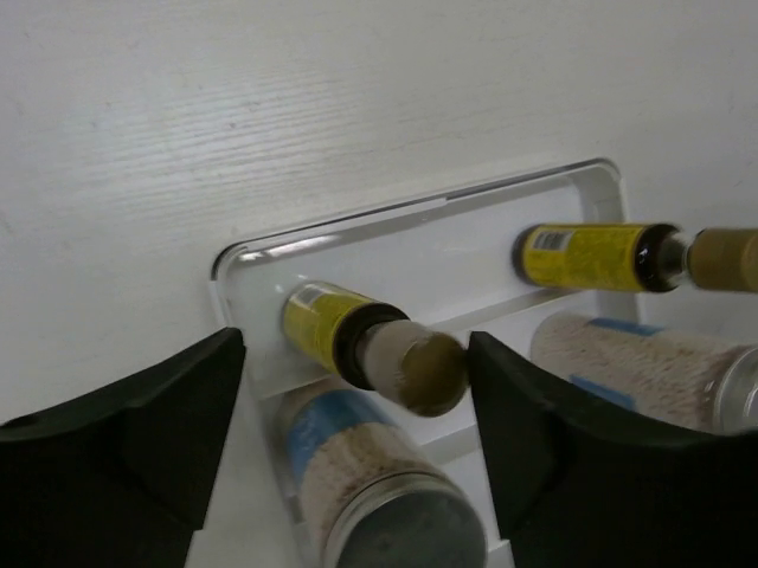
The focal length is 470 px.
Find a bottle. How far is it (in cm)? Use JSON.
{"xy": [601, 257], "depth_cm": 25.4}
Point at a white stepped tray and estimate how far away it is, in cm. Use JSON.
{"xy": [430, 255], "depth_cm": 31.1}
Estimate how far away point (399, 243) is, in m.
0.30
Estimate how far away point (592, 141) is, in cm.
34.9
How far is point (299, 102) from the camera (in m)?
0.29
